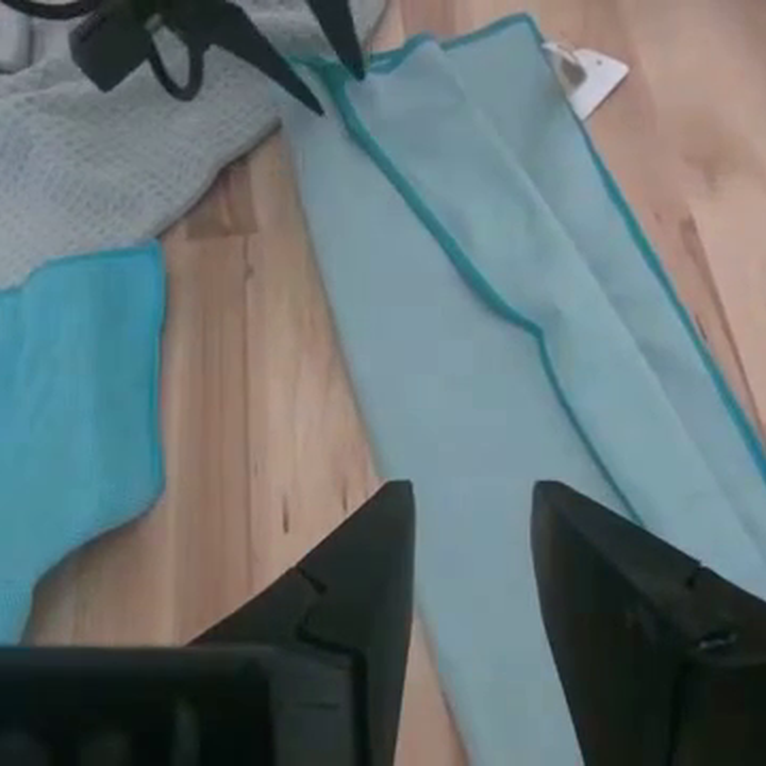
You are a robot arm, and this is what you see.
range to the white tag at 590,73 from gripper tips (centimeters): 35.4
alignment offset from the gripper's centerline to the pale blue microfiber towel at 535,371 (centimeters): right by 4.8, then down by 5.0
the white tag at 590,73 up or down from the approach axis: up
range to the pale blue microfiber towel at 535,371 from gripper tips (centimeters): 21.8
